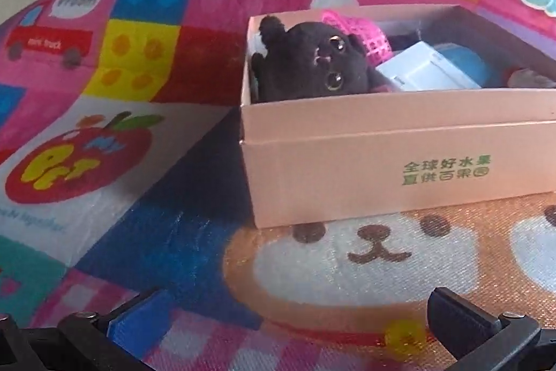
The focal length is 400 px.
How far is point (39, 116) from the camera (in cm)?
37.1
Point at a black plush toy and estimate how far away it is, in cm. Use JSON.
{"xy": [316, 65], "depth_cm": 20.6}
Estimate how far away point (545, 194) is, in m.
0.211
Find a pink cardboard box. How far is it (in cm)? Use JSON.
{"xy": [415, 167], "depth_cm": 19.0}
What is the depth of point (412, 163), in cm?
18.9
